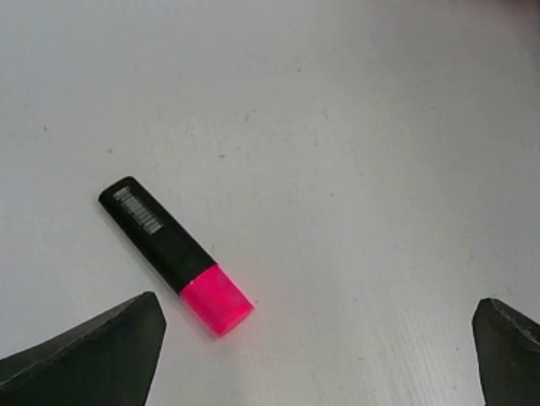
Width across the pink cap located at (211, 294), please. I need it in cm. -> About 3.2 centimetres, judging by the image.
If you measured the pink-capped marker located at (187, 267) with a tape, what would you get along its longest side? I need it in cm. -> Best guess, 10.5 centimetres.
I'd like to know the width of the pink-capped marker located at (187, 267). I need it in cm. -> Somewhere near 2.5 centimetres.
